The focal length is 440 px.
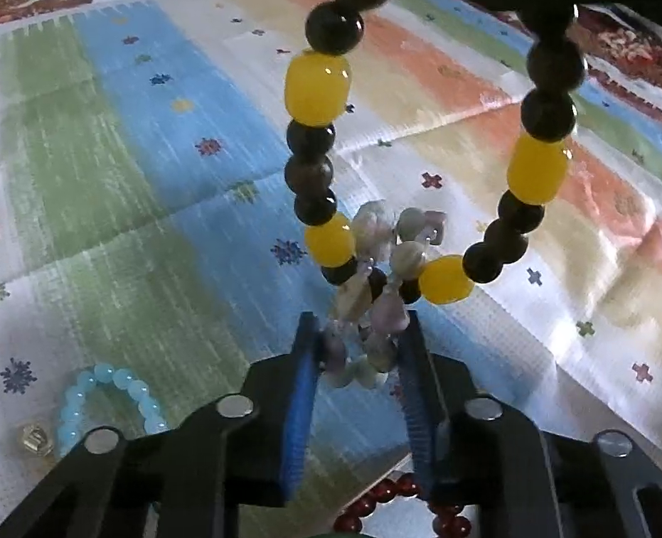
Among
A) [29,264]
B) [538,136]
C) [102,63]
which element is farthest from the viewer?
[102,63]

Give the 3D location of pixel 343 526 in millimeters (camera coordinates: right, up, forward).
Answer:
(4, -127, 187)

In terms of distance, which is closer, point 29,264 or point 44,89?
point 29,264

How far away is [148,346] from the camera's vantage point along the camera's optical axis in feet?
0.760

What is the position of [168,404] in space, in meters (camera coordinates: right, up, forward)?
(-0.087, -0.074, 0.216)

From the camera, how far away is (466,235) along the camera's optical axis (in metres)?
0.324

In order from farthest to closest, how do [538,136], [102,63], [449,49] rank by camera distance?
[449,49] → [102,63] → [538,136]

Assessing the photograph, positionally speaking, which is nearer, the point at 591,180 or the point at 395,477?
the point at 395,477

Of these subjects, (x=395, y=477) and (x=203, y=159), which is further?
(x=203, y=159)

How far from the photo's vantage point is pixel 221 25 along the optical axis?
471 mm

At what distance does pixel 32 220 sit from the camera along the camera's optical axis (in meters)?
0.258

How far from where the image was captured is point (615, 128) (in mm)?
514

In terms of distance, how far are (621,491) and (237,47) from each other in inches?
19.94

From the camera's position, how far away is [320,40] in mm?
68

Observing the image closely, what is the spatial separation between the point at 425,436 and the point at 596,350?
264 mm

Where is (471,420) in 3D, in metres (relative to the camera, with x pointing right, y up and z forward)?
(0.026, -0.029, 0.075)

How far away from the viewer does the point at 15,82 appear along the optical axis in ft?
1.128

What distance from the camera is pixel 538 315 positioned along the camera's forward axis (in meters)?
0.286

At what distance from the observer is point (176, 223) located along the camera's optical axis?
0.933 ft

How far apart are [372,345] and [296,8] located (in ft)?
1.902

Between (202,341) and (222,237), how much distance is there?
77mm

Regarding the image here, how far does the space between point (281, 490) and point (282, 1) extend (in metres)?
0.652

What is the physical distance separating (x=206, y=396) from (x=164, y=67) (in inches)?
13.37
